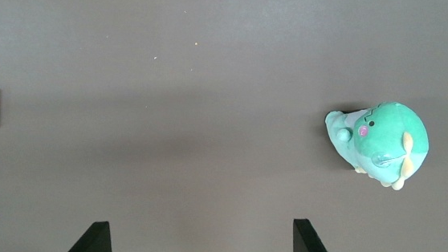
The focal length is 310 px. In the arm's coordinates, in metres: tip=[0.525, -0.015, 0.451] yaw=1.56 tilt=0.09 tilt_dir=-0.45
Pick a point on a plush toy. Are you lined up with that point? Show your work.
Plush toy: pixel (382, 140)
Where the gripper would land: (223, 98)
Offset right in the picture ≈ 0.233 m
Offset up in the picture ≈ -0.037 m
Picture right, in the arm's axes = (cos(yaw), sin(yaw)) = (cos(1.56), sin(1.56)) = (0.011, 1.000)
Picture up, in the arm's axes = (-sin(yaw), cos(yaw)) = (-1.000, 0.011)
Move = offset right × picture right + offset up × picture up = 0.233 × (0.011, 1.000) + (-0.037) × (-1.000, 0.011) = (0.040, 0.233) m
Goal = tip + move = (0.525, -0.015) + (0.040, 0.233) = (0.565, 0.218) m
Distance to move = √(0.040² + 0.233²) = 0.236 m
Lined up (within 0.02 m)? 0.236 ≥ 0.02, so no
